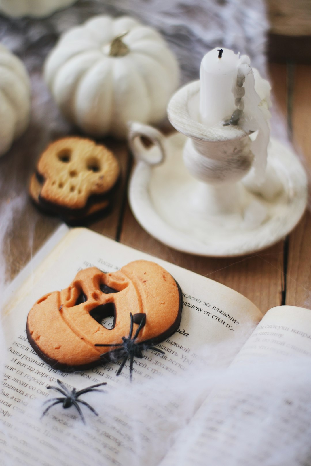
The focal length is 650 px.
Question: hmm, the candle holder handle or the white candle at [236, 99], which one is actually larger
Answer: white candle

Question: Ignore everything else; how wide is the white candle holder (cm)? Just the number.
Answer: 14

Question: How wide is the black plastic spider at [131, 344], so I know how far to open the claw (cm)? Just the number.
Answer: 4

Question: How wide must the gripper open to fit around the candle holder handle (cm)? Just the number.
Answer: 3

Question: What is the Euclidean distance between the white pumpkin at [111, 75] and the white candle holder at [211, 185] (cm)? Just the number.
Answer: 13

